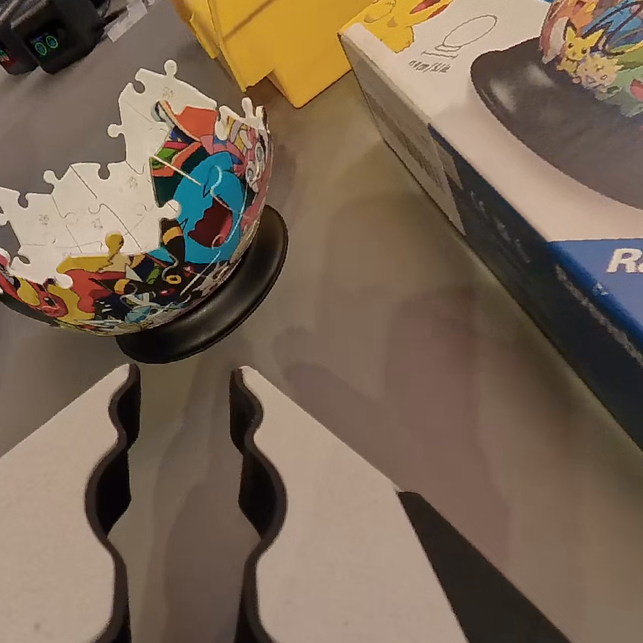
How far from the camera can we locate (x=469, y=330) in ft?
0.63

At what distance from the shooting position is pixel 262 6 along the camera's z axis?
291 millimetres

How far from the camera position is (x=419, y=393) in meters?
0.18

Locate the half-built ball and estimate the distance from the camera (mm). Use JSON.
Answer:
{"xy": [137, 234], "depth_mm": 181}

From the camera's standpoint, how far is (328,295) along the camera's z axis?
22.9cm

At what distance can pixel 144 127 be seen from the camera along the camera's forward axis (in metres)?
0.23

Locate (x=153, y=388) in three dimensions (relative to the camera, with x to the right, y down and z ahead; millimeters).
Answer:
(-70, 28, 237)

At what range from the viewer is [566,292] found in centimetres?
14.4

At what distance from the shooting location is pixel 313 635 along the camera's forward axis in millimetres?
67

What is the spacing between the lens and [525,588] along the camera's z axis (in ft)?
0.46

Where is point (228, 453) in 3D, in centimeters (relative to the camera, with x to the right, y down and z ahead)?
(-3.2, 4.6, 19.8)
